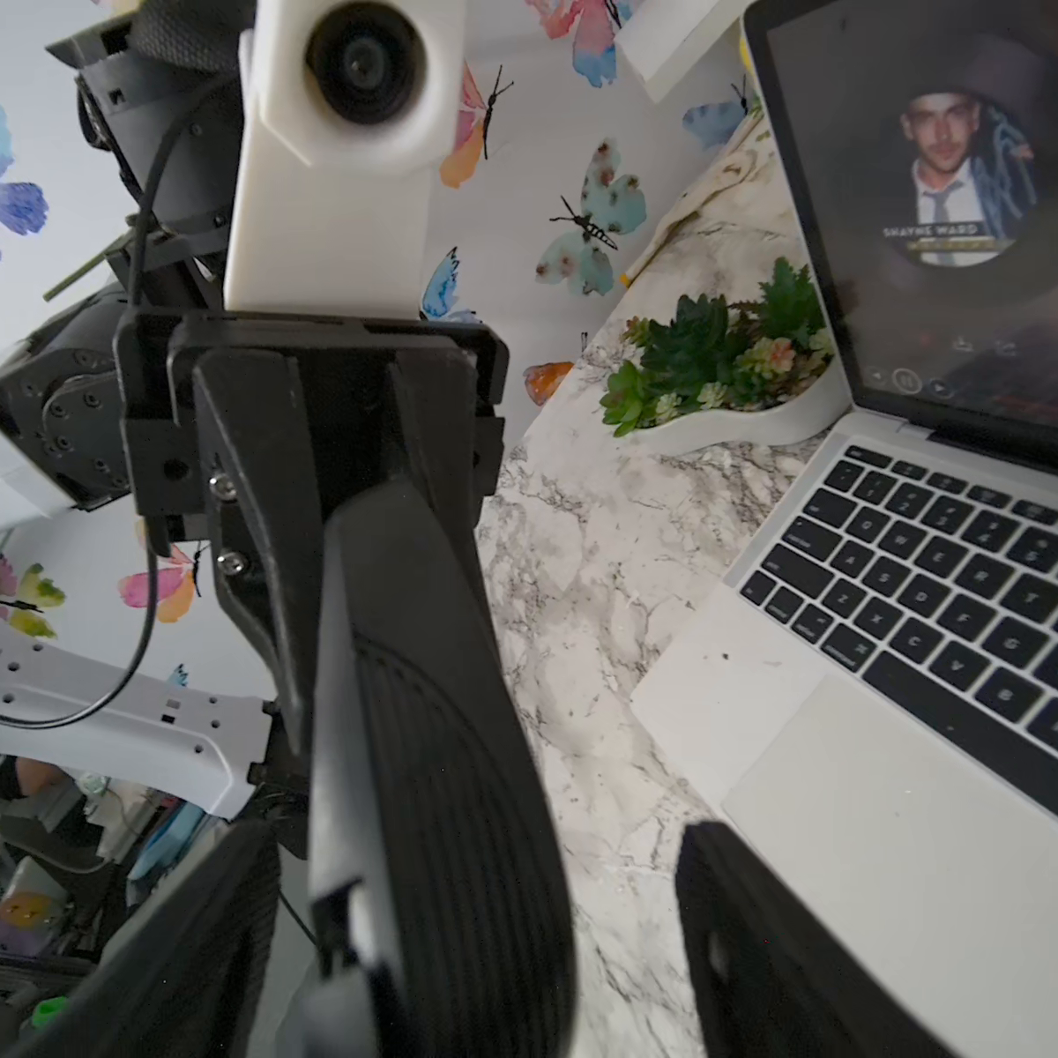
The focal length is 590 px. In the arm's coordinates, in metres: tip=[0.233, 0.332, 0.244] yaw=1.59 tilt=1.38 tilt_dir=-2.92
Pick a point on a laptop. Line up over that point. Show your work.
Laptop: at (977, 692)
Where the gripper would land: (981, 1056)
Gap right in the image ≈ 0.059 m
Gap up in the image ≈ 0.103 m
Image right, in the arm's axes = (cos(yaw), sin(yaw)) = (cos(1.59), sin(1.59)) = (-0.019, 1.000)
Image up, in the arm's axes = (-sin(yaw), cos(yaw)) = (-1.000, -0.019)
Move = gap right × image right + gap up × image up = 0.059 × (-0.019, 1.000) + 0.103 × (-1.000, -0.019) = (-0.104, 0.057) m
Goal = tip + move = (0.233, 0.332) + (-0.104, 0.057) = (0.129, 0.389) m
Distance to move = √((-0.104)² + 0.057²) = 0.119 m
Already lined up (within 0.02 m)? 0.119 ≥ 0.02, so no
